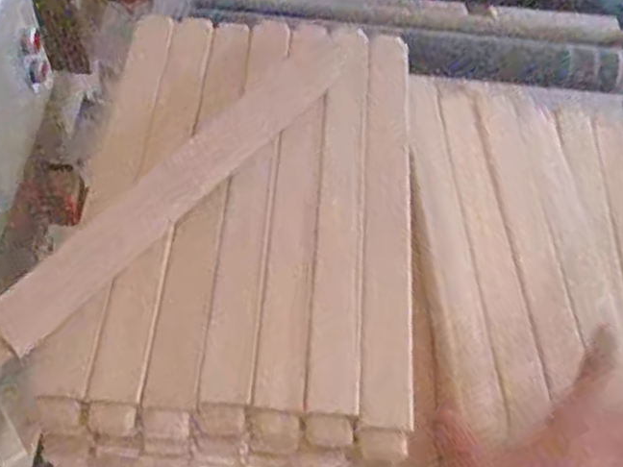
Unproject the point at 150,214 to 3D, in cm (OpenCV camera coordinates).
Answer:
(-10.0, -1.2, 44.6)

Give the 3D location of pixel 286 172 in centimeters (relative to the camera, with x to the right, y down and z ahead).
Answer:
(-1.7, -4.1, 49.2)

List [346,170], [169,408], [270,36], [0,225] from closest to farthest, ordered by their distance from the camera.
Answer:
[169,408] < [346,170] < [270,36] < [0,225]

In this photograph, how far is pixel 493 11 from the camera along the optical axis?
1048mm

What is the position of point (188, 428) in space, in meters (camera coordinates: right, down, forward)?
(-0.069, 0.109, 0.406)

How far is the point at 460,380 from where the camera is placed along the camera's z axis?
0.474m

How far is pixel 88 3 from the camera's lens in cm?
118.2

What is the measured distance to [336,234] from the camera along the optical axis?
47.8 cm

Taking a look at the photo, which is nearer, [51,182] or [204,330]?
[204,330]

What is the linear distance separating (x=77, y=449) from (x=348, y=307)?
18.3 centimetres

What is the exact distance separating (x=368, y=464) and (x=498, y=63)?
69.4 cm

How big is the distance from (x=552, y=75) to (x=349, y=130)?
0.539m

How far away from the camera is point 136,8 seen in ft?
3.991

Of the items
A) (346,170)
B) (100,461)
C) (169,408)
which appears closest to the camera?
(169,408)

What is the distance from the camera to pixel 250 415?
0.407 metres

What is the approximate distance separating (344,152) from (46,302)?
22.3cm

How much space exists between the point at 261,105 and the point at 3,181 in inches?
17.78

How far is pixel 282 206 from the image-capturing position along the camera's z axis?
0.481 metres

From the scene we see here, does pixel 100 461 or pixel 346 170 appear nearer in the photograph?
pixel 100 461

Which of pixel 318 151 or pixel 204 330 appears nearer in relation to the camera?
pixel 204 330

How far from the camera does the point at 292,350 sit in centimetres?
43.2

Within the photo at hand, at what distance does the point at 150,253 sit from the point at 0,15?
450mm

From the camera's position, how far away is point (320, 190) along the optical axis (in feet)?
1.611
